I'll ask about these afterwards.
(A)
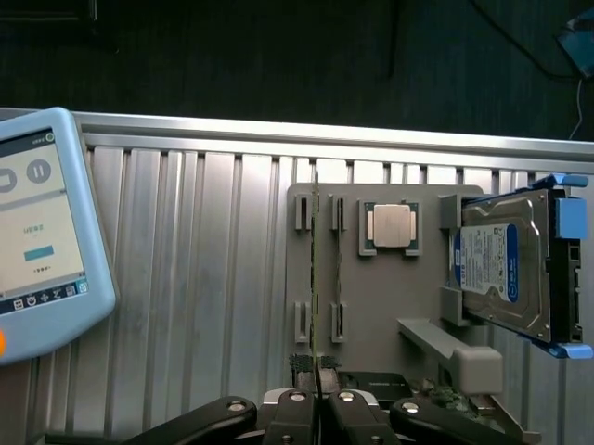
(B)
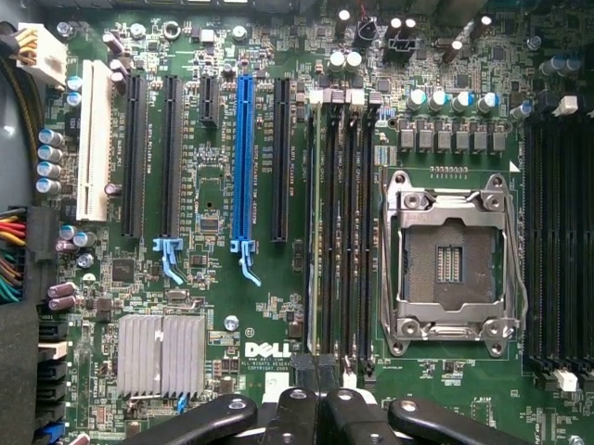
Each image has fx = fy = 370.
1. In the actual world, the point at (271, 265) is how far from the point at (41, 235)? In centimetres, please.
Approximately 12.2 centimeters.
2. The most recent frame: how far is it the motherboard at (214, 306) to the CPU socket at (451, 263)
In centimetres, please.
Best guess: 13.5 centimeters.
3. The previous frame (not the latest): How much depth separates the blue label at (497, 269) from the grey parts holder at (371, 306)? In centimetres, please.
About 8.7 centimeters.
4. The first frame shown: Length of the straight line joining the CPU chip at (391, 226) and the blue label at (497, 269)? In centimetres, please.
About 10.7 centimeters apart.
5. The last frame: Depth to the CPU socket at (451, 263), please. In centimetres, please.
Depth: 20.6 centimeters.
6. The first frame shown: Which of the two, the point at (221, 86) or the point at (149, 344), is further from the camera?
Looks like the point at (221, 86).
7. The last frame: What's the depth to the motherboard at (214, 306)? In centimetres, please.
About 20.5 centimeters.
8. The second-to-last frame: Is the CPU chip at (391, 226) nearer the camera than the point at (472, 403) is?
No
